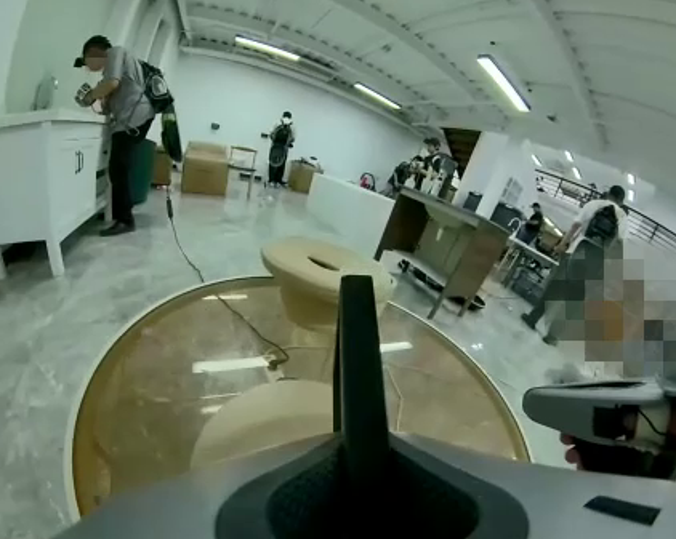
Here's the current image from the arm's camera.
delta depth point (186,237) vs point (438,381)? A rough figure will do.
Answer: 1.2 metres
the depth at point (401,235)? A rough figure will do.
Answer: 2.1 metres
nearer the camera? point (154,346) or point (410,301)
Answer: Point (154,346)
I want the one farther from the camera, point (266,127) or point (199,143).
Answer: Point (266,127)
How much distance lies between point (199,143) and point (186,237), point to point? A rough figure will do.
Answer: 2.3 metres
Judging from the image, how far is point (410,301) from point (154,346)? A rough figure will do.
Answer: 1.7 metres
Could you tell me how far apart point (401,235) and point (438,381) really are? A rough figure will do.
Answer: 1.8 metres
